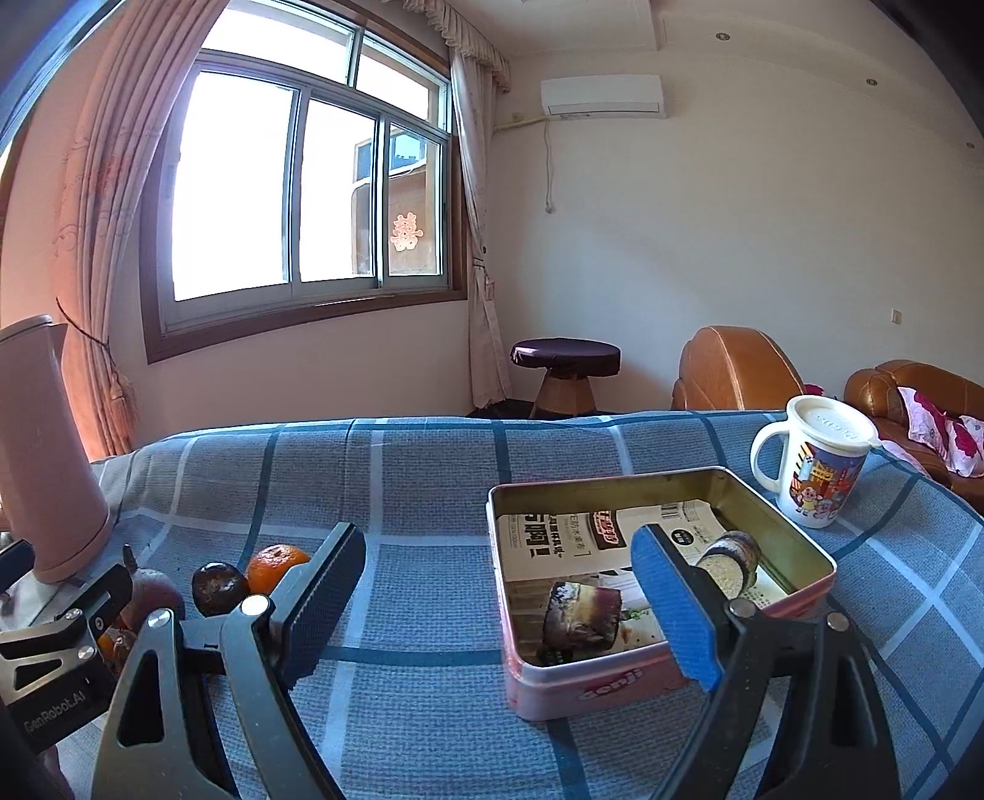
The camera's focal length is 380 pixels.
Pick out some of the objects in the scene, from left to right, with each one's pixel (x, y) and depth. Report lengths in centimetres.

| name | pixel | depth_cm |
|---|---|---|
| dark purple round fruit | [218, 588] | 17.1 |
| pink curtain | [489, 351] | 237.4 |
| purple round stool | [565, 391] | 200.2 |
| eggplant piece | [578, 616] | 16.4 |
| brown leather armchair | [721, 367] | 113.1 |
| eggplant piece | [732, 560] | 18.3 |
| pink rectangular tin box | [791, 561] | 18.8 |

